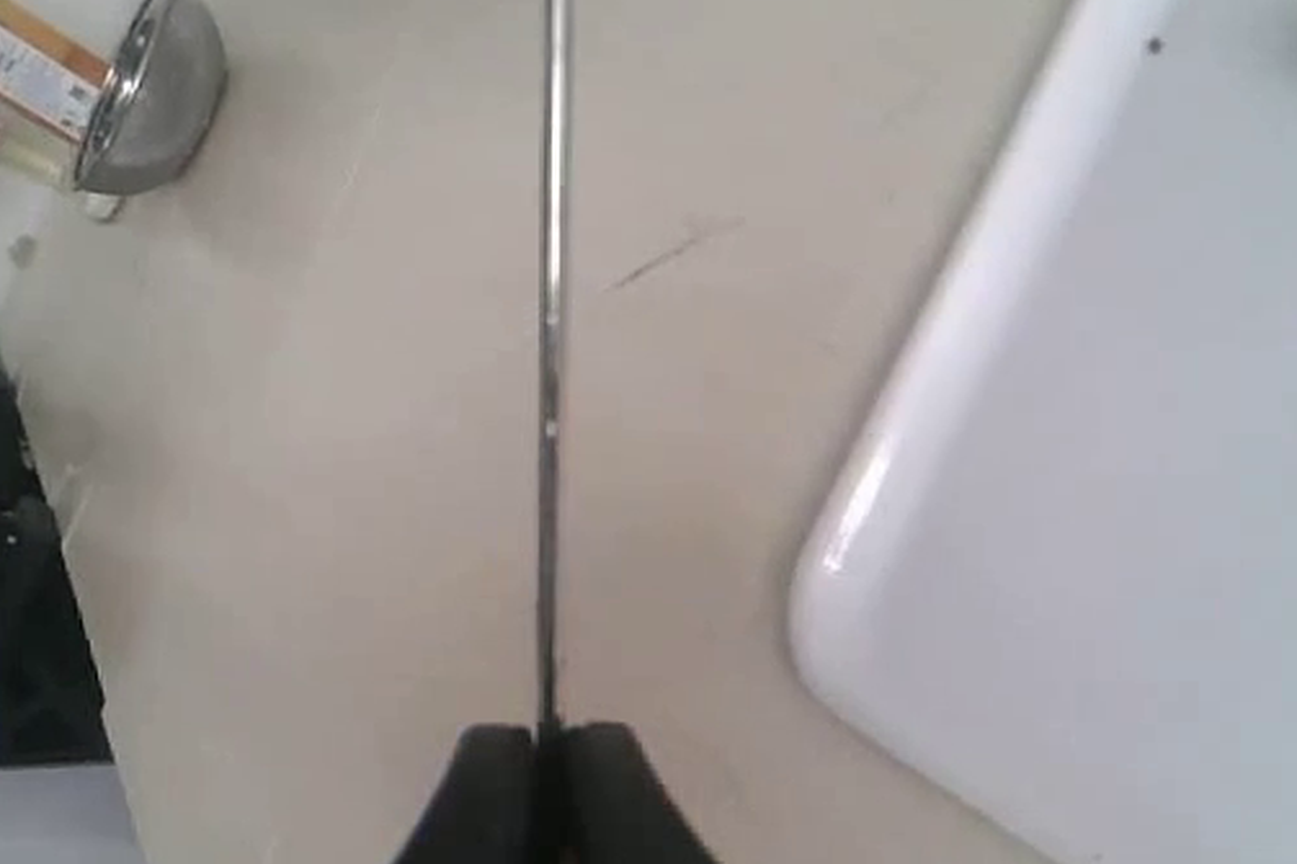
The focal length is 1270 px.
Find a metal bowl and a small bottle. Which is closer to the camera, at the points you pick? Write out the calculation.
Metal bowl: pixel (158, 104), depth ≈ 117.3 cm
Small bottle: pixel (42, 65), depth ≈ 147.6 cm
Compare the depths: 117.3 < 147.6
Answer: metal bowl
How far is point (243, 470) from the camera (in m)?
0.74
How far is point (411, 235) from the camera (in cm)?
65.2
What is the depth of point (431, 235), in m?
0.63
